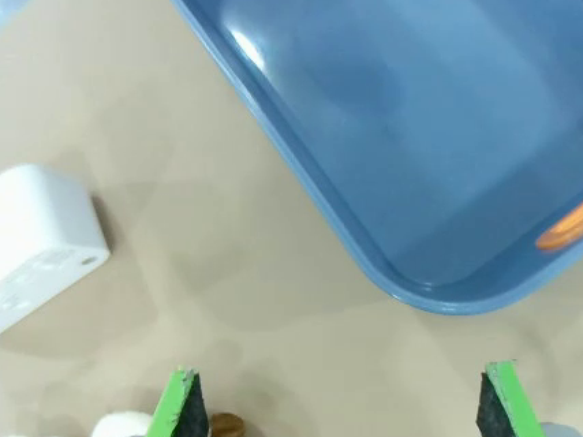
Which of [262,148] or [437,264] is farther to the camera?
[262,148]

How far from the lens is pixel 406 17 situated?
0.256m

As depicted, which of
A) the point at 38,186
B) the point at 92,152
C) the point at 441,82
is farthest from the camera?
the point at 92,152

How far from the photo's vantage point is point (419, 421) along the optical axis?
228 mm

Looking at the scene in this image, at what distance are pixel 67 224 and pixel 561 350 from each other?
258 millimetres

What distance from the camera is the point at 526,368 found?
0.221 meters

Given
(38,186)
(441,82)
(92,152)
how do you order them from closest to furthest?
(38,186)
(441,82)
(92,152)

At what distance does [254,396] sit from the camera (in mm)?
247

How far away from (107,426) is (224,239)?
4.63 inches

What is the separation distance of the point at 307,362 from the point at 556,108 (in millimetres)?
188

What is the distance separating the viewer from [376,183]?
0.244 metres

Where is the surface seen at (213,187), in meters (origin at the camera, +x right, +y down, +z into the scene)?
(-0.042, -0.017, 0.267)

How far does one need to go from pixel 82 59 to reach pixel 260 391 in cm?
23.8

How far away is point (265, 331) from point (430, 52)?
17.2 centimetres

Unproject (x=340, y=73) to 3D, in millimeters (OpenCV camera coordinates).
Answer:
(25, -78, 258)

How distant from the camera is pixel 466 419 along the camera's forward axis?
0.224 metres

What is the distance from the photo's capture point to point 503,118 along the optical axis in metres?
0.238

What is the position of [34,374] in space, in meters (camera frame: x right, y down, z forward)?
(-0.166, 0.096, 0.277)

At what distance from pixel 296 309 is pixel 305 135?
9.0 cm

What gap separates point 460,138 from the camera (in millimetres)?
240

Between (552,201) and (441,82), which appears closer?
(552,201)

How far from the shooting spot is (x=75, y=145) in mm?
292

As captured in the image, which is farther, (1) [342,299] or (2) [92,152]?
(2) [92,152]
